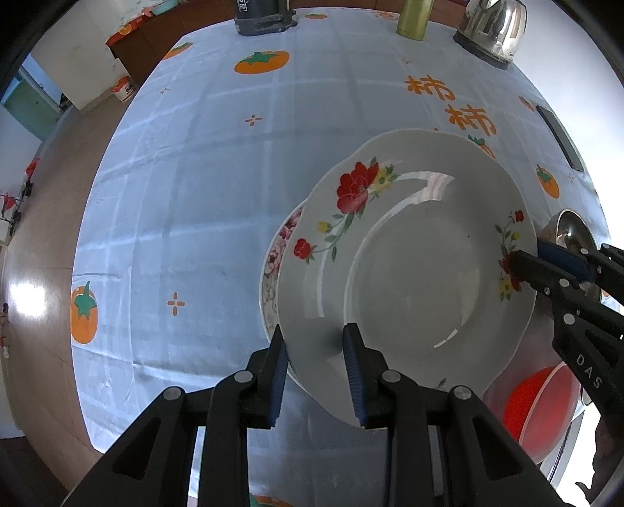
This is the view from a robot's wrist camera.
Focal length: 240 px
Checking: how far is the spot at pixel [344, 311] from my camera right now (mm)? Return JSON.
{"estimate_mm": 124}
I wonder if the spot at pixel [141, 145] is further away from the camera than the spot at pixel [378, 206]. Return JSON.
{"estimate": true}
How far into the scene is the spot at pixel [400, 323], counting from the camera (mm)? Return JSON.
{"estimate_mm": 133}
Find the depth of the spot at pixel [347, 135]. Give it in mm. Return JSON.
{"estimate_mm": 225}
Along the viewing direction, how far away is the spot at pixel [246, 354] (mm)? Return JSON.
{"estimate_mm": 186}
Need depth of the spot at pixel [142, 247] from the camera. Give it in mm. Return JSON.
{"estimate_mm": 211}
